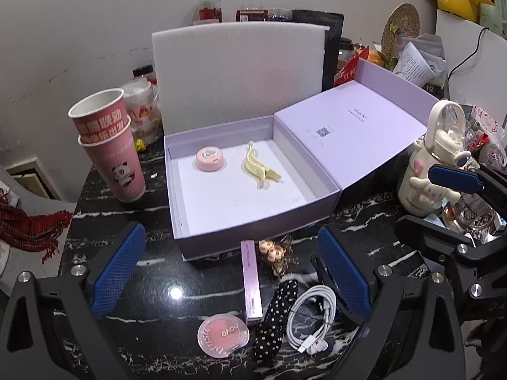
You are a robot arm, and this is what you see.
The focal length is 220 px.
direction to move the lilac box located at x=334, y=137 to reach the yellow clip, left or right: left
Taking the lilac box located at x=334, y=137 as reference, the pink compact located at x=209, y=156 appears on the left side in the photo.
